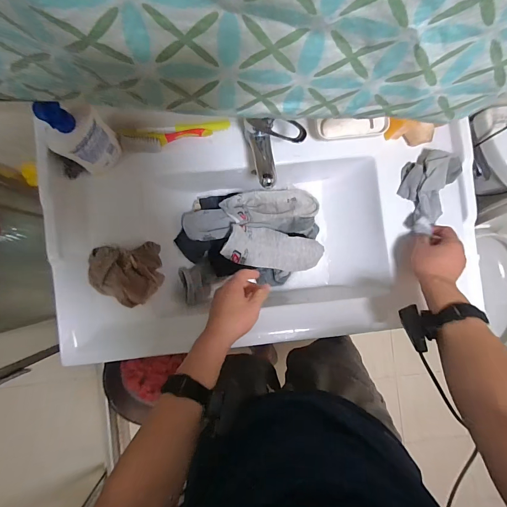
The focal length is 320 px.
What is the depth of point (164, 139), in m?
0.608
